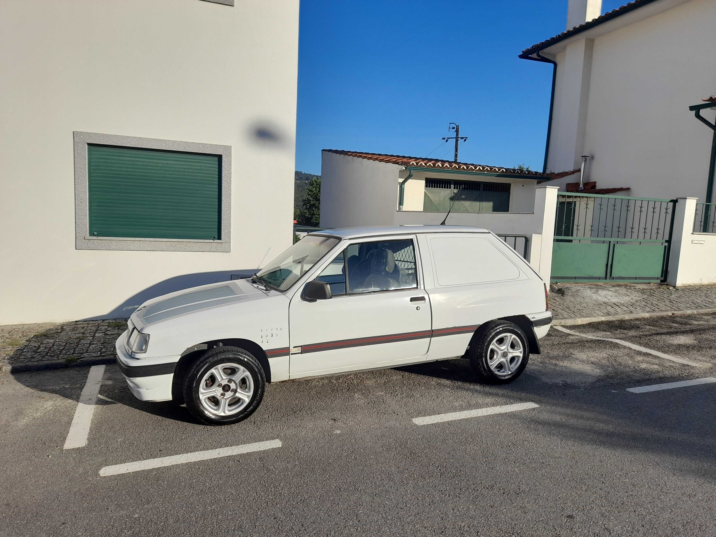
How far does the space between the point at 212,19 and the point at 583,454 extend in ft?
26.3

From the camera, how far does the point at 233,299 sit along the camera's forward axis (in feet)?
15.2

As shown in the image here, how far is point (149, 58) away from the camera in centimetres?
787

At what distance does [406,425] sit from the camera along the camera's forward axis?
4402 millimetres

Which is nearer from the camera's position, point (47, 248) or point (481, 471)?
point (481, 471)

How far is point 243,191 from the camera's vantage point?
862cm

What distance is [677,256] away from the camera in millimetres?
11742

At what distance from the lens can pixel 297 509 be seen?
314 cm

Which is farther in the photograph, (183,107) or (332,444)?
(183,107)

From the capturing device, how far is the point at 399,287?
4980mm

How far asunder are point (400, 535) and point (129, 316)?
19.8 ft

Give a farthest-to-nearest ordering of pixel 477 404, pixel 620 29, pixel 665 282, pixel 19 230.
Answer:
pixel 620 29 > pixel 665 282 > pixel 19 230 > pixel 477 404

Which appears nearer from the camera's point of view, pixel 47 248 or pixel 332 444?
pixel 332 444

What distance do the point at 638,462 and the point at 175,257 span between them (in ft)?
23.1

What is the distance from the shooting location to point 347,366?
4789 mm

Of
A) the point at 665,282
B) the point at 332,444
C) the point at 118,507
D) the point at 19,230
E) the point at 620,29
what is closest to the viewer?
the point at 118,507

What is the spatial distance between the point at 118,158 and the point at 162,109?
3.45 ft

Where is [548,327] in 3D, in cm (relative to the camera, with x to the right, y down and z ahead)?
(214, 66, 565)

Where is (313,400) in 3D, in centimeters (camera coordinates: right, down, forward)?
(-44, 131, 498)

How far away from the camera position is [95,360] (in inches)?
240

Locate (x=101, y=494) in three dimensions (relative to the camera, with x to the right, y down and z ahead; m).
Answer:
(-1.68, 1.48, 3.30)

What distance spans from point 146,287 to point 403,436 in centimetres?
564

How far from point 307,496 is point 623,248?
10549 millimetres
